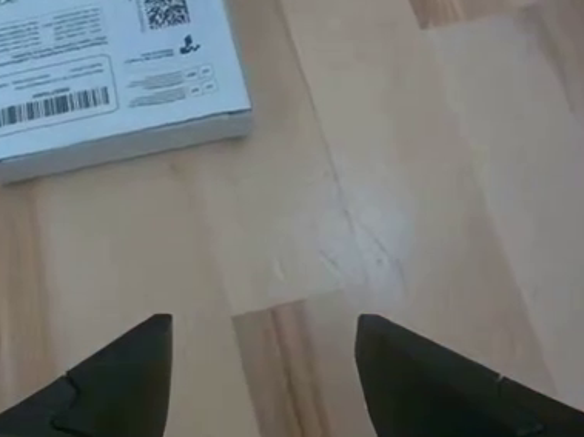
Operator: In 3D, how far are the fingertips from the box at [105, 79]? Roughly is fine. Tell me briefly.
Robot: approx 9 cm
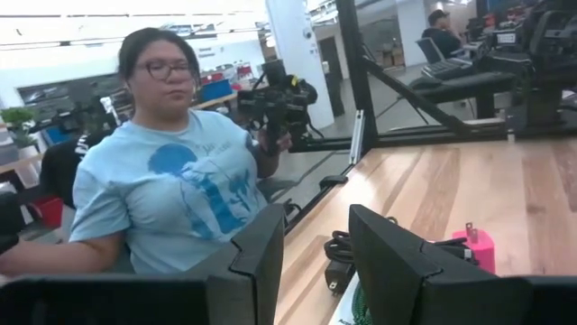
Operator: In 3D, how far are the fingertips from the pink plug at [480, 243]? Roughly is fine. Tell me briefly.
Robot: approx 28 cm
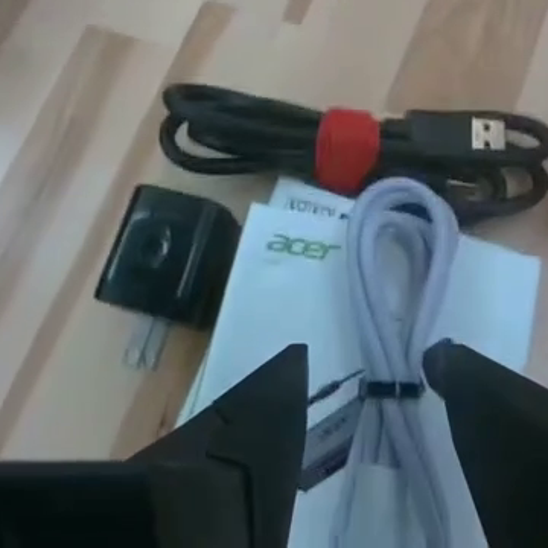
Operator: In 3D, how far are the fingertips from the small black charger block at [171, 256]? Roughly is fine. Tell me briefly.
Robot: approx 7 cm
